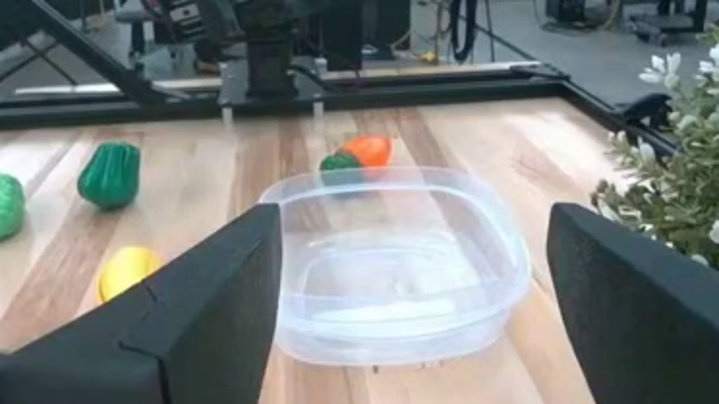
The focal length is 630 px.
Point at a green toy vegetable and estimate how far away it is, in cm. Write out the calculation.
Pixel: (109, 182)
Opposite edges: (108, 144), (108, 209)
Size in the image = 209 - 144 = 65 px
True size ≈ 5.5 cm
Depth = focal length * true size / size in the image = 630 * 5.5 / 65 = 53.3 cm
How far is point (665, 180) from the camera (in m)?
0.238
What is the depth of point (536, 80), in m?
0.817
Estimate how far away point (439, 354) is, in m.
0.341
